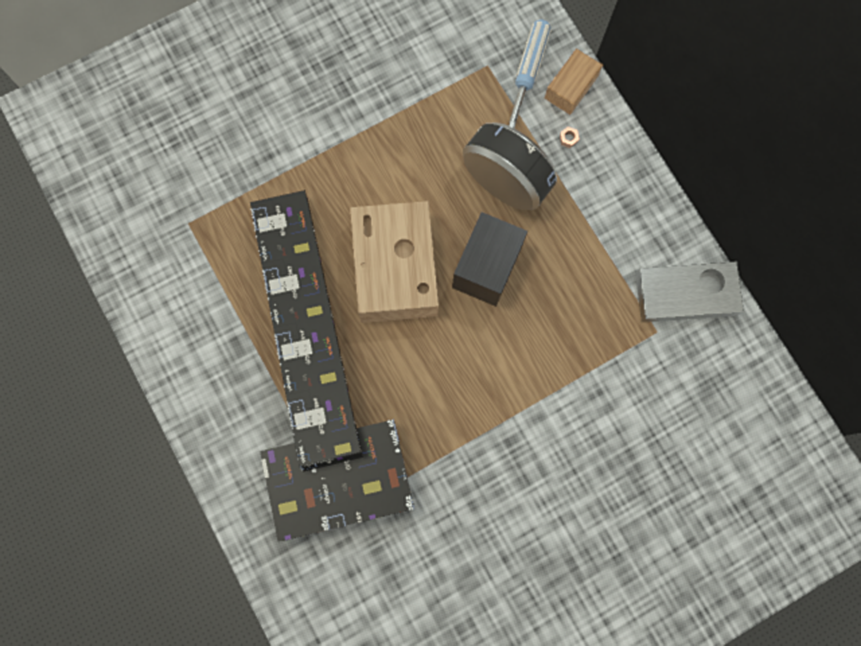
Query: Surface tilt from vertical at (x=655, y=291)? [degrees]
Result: 90
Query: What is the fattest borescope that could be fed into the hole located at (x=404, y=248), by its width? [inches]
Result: 0.7
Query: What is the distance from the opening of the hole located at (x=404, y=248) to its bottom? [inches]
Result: 0.4
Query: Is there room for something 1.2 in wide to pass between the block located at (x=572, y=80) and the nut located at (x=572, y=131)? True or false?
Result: false
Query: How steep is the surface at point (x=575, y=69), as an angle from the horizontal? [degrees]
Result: 0
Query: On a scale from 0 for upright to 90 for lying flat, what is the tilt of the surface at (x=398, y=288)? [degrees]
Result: 90
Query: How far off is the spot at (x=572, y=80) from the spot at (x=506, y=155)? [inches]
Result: 5.4
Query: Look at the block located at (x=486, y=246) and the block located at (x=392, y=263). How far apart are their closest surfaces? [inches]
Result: 0.6
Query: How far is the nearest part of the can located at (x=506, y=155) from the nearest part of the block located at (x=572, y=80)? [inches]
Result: 3.0
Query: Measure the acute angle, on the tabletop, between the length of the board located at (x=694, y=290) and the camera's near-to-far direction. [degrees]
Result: 83
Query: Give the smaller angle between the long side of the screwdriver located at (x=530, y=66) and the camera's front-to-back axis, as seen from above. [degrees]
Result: 14
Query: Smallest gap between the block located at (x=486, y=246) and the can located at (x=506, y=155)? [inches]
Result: 1.0
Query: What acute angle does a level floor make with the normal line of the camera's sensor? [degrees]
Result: 78
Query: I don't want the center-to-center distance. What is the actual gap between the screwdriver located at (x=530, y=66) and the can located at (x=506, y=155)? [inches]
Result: 0.9
